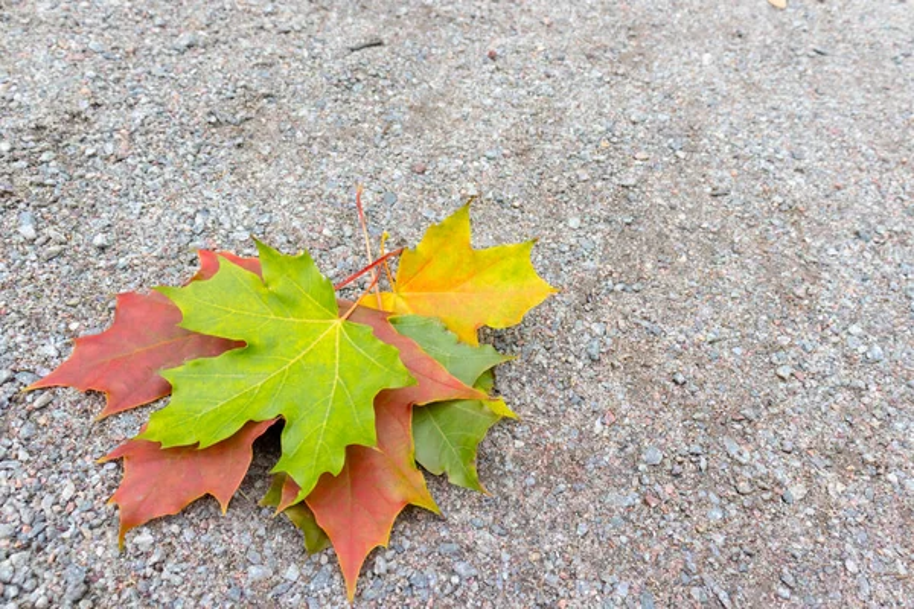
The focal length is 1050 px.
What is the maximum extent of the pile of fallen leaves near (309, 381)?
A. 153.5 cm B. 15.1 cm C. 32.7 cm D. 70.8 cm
C
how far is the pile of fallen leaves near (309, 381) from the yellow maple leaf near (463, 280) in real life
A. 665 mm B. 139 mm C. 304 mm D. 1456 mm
B
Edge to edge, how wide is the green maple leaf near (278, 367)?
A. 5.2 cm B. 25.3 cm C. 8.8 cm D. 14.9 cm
D
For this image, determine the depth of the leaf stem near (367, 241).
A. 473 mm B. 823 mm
B
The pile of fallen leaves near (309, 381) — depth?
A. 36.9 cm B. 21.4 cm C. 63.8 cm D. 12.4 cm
C
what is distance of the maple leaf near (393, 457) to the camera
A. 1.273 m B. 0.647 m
B
